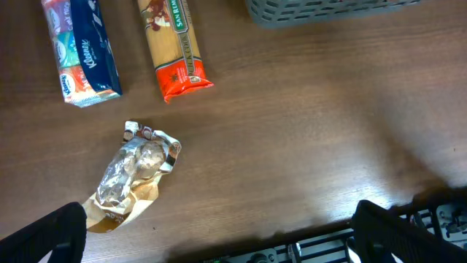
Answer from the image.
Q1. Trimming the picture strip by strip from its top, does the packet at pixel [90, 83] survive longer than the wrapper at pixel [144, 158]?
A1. No

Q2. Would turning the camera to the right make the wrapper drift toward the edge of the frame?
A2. Yes

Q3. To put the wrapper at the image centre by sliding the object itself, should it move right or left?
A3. Right

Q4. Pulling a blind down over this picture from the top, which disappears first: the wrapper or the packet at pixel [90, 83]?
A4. The packet

